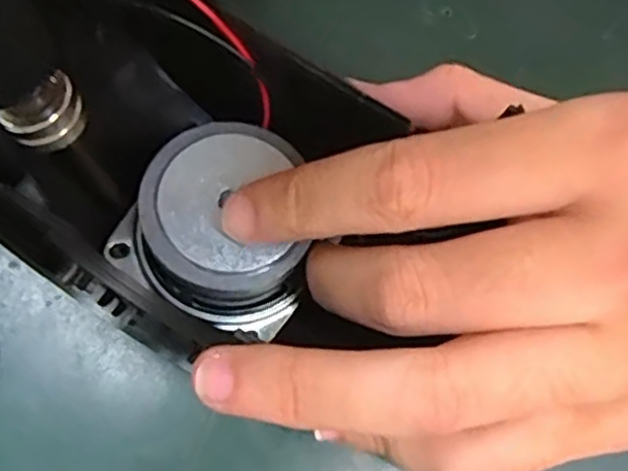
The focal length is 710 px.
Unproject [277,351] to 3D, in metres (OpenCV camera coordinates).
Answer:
(-0.007, 0.023, 0.138)

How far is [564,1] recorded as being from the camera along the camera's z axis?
256 millimetres

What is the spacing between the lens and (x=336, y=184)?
14.6cm

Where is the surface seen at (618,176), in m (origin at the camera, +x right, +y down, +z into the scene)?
(0.055, -0.010, 0.127)

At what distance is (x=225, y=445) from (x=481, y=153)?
0.119 m

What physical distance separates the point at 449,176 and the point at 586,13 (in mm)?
153

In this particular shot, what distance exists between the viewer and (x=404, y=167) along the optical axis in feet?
0.457

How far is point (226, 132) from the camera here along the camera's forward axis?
0.586 ft

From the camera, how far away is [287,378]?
13.4cm

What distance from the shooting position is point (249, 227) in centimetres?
16.1

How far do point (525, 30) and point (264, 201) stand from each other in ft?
0.468

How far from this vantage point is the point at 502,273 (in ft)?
0.427

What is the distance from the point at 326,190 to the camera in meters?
0.147

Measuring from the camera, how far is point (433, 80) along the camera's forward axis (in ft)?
0.630

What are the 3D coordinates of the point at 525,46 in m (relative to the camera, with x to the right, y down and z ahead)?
(0.074, -0.065, 0.250)
